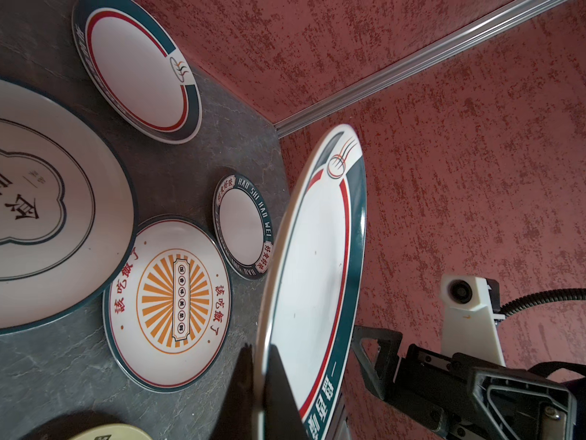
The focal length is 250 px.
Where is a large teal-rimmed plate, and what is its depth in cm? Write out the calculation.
Position in the image: (22, 200)
Edge pixels: (23, 86), (23, 329)
Apparent size = 329 - 86 = 243 px
True size ≈ 17.8 cm
Distance from the camera = focal length * true size / apparent size = 250 * 17.8 / 243 = 18.3 cm
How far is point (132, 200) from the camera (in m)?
0.257
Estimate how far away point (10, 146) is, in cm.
19.6
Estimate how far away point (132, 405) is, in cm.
23.5
